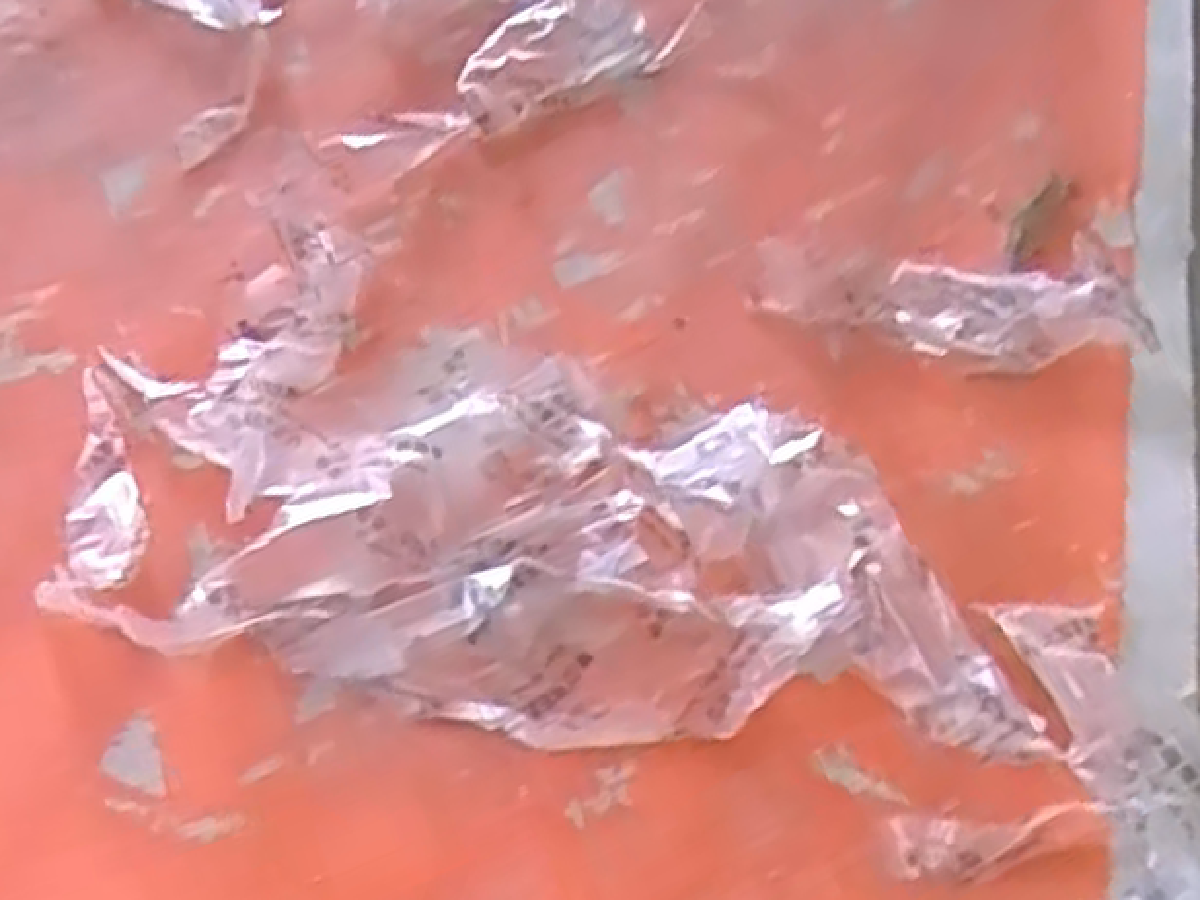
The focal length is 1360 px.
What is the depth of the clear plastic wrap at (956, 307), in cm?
80.7
